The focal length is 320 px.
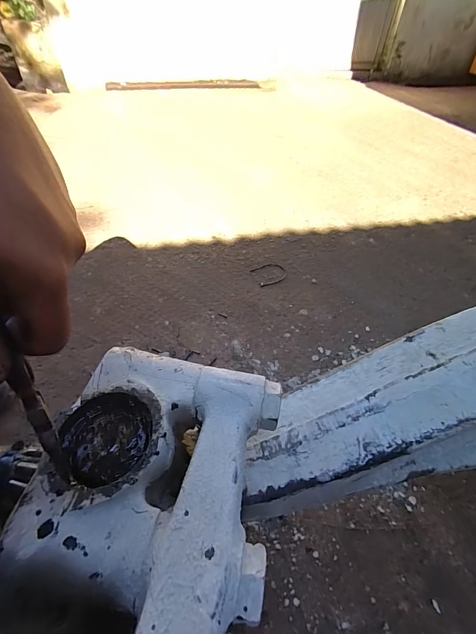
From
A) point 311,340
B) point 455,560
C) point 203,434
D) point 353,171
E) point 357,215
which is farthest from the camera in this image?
point 353,171

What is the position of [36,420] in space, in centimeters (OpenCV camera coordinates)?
(-11.6, 6.0, 18.4)

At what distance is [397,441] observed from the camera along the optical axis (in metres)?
0.261

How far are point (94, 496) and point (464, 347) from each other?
1.012 feet

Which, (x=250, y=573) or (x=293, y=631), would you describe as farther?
(x=293, y=631)

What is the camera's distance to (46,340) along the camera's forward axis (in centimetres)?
15.5

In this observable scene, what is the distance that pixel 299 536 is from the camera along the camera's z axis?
1.469 ft

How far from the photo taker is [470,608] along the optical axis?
15.72 inches

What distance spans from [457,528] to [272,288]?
56.6 centimetres

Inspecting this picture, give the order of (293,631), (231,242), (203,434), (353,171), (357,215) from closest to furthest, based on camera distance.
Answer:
(203,434) → (293,631) → (231,242) → (357,215) → (353,171)

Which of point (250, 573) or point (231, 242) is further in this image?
point (231, 242)

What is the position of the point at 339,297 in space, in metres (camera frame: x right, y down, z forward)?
(0.254, -0.048, 0.795)

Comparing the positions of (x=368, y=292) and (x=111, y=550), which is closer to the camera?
(x=111, y=550)

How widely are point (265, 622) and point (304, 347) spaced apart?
442 mm

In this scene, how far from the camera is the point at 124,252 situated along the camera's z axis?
2.974 feet

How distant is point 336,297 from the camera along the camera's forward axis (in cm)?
79.6

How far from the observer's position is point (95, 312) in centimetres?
73.9

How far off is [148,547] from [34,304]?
154 millimetres

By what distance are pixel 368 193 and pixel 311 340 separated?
79.9 cm

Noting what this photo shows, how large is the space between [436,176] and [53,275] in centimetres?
162.5

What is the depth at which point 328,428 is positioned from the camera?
0.289 metres

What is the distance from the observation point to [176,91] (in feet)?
7.631

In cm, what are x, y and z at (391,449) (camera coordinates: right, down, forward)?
(12.6, 10.9, 26.1)
